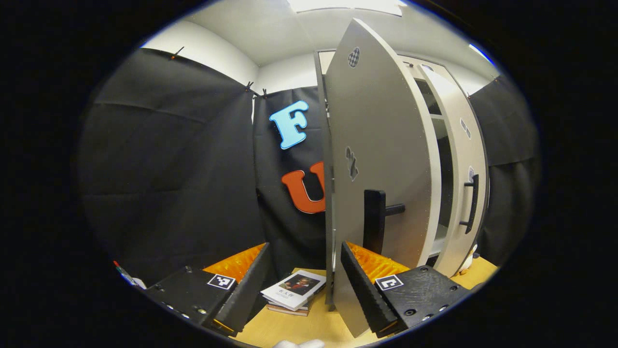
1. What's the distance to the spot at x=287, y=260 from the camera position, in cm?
Roughly 97.0 centimeters from the viewpoint.
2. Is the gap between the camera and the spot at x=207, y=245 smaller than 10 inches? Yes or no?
no
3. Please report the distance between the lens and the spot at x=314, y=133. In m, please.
Somewhere near 0.916 meters.
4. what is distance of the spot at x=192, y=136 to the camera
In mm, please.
About 530 millimeters.
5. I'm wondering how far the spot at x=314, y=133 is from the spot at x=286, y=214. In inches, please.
24.0 inches
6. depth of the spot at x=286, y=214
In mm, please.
963 millimeters or so.
